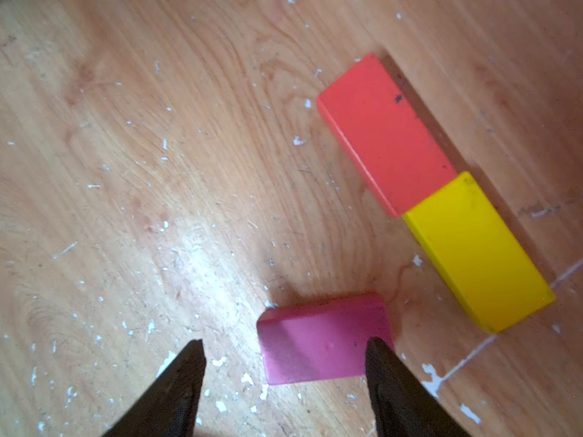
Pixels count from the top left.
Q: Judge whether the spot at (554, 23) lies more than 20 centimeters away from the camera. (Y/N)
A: N
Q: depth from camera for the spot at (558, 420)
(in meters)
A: approx. 0.115 meters
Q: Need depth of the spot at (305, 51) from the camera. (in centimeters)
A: approx. 12.5 centimeters
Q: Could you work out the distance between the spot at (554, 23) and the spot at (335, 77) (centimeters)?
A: approx. 9.5 centimeters
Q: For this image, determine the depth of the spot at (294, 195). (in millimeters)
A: approx. 129 millimeters
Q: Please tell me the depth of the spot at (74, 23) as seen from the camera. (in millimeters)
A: approx. 147 millimeters
